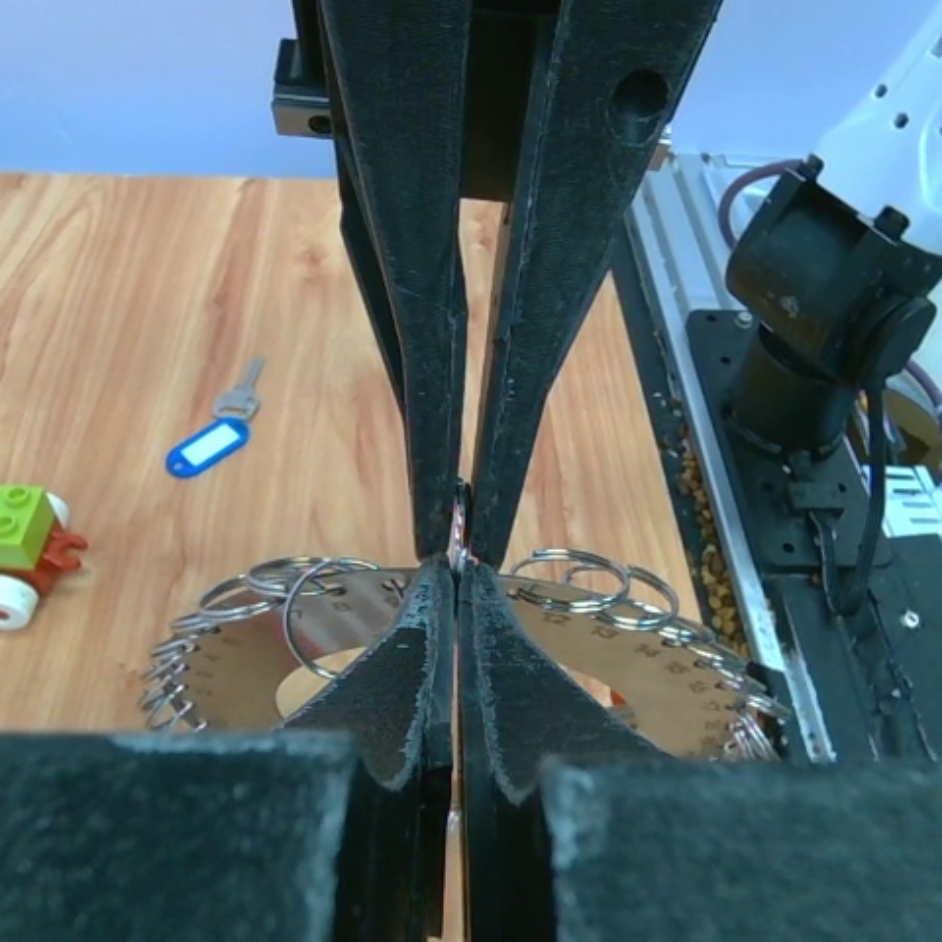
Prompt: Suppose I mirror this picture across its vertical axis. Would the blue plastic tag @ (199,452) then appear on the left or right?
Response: right

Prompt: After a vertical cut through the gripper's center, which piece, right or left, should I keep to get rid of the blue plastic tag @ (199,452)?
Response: right

